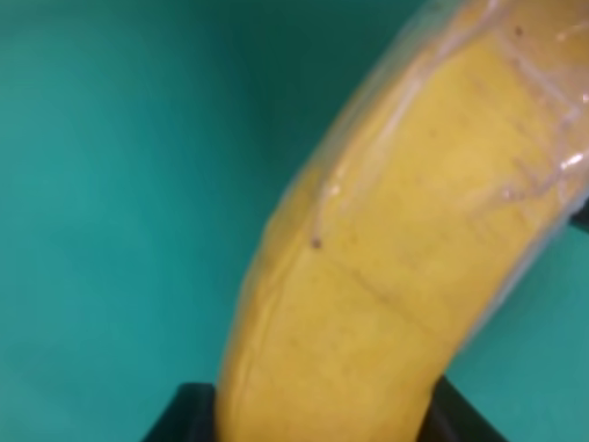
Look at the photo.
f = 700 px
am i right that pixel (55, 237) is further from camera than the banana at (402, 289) yes
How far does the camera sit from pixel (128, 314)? 0.25 meters
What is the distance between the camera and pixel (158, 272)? 0.25 meters
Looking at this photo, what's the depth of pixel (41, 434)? 0.26 meters
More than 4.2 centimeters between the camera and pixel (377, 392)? yes
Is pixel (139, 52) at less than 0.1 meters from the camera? no
